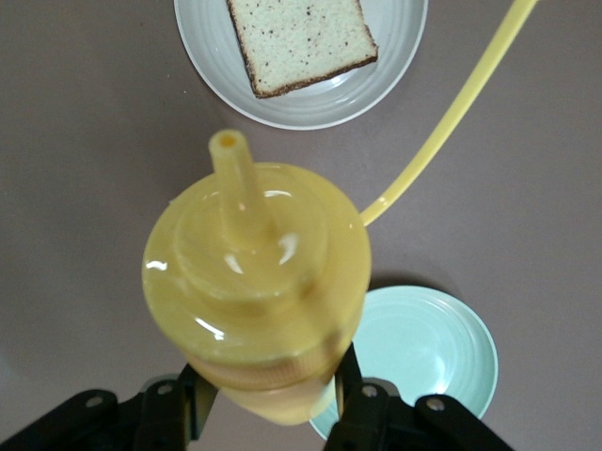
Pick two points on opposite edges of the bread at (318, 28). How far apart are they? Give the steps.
Actual span: about 10.4 cm
Opposite edges: (241, 51), (362, 16)
Span in the image = sqrt((362 - 241)^2 + (51 - 16)^2) = 126 px
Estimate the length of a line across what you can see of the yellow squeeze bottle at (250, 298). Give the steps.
Actual span: about 6.9 cm
Opposite edges: (207, 378), (317, 175)
Span in the image = sqrt((317 - 207)^2 + (378 - 175)^2) = 231 px
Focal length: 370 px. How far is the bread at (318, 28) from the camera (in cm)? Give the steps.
Depth = focal length * actual span / span in the image = 370 * 10.4 / 126 = 30.5 cm
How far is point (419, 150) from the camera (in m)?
0.338
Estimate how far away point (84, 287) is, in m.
0.358
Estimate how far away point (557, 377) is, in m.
0.395
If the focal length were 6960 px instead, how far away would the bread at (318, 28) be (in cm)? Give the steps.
Depth = focal length * actual span / span in the image = 6960 * 10.4 / 126 = 574.5 cm
